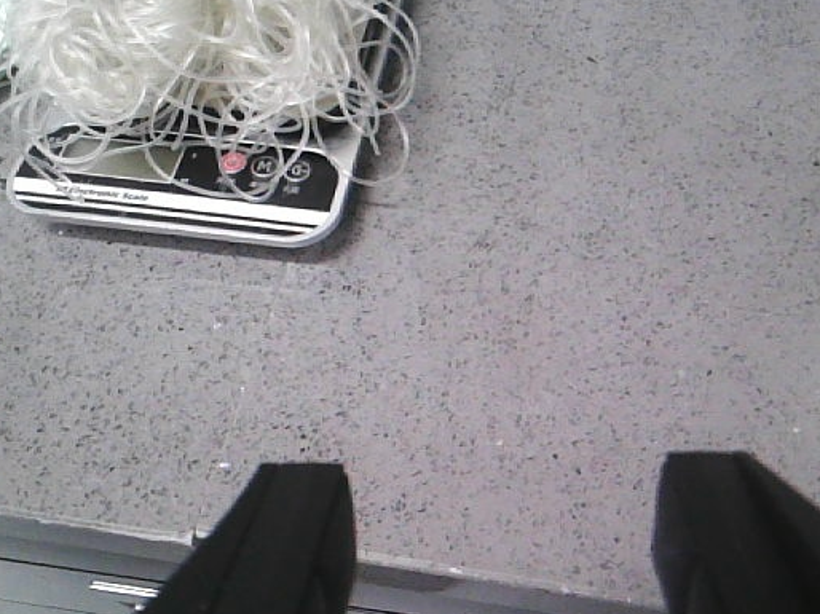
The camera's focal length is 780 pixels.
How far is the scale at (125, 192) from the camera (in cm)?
33.5
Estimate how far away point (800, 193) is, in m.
0.376
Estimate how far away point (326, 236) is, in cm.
35.9
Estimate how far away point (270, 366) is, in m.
0.325
